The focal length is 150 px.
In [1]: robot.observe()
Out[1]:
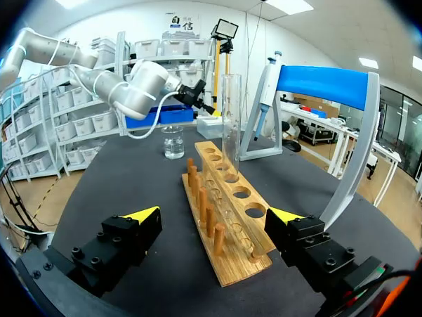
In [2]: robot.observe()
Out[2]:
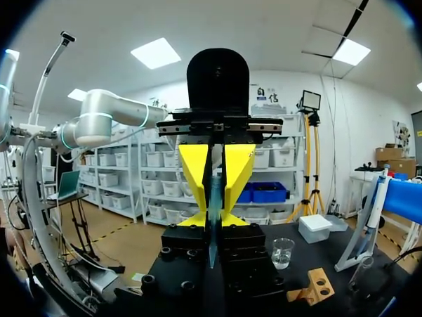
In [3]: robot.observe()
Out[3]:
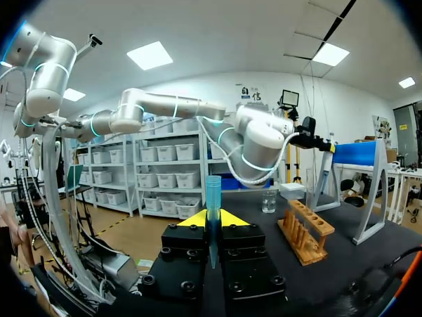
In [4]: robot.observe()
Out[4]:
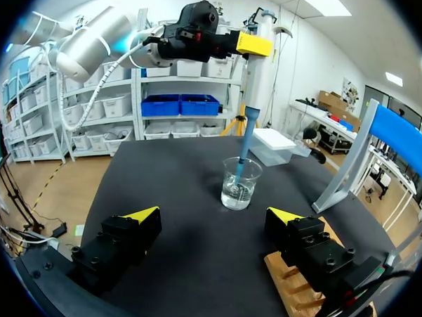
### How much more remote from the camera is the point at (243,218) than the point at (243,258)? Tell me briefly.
Close to 69 mm.

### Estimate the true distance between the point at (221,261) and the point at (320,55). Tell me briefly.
Somewhere around 3678 mm.

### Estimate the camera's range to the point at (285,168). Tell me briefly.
399 mm or so.

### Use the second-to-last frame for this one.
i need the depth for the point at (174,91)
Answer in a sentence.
The depth is 2689 mm.

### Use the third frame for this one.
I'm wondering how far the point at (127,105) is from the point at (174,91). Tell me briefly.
Just about 2481 mm.

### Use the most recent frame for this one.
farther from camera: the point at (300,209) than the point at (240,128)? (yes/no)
no

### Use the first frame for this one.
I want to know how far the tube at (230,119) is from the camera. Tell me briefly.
Close to 148 mm.

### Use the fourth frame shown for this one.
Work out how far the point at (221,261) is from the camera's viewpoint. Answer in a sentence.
It's 179 mm away.

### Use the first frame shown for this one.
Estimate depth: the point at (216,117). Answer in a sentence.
It's 605 mm away.

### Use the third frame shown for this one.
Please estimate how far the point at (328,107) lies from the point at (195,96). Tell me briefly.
2790 mm or so.

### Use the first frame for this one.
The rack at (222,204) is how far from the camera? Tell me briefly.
Depth: 236 mm.

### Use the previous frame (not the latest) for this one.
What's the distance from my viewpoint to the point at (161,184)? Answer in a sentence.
It's about 2204 mm away.

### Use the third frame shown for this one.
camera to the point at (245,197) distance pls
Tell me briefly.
833 mm, roughly.

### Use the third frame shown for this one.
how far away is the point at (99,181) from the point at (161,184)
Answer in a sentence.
It's about 1531 mm.

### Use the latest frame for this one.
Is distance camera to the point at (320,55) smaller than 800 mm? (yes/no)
no

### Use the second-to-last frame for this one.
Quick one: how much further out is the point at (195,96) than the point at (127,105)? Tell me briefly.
Around 2125 mm deeper.

